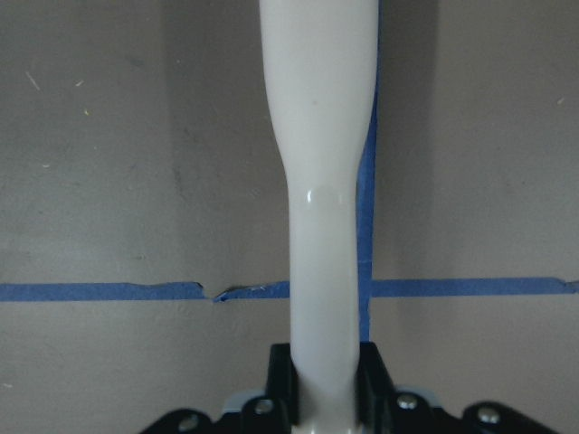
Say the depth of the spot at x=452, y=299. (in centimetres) 22.3 cm
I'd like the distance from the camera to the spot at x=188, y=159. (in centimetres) 20.4 cm
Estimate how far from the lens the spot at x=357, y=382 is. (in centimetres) 14.6 cm
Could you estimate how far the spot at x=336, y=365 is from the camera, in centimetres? 14.1 cm
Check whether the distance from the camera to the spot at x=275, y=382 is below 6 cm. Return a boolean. false
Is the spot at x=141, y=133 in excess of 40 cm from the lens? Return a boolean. false
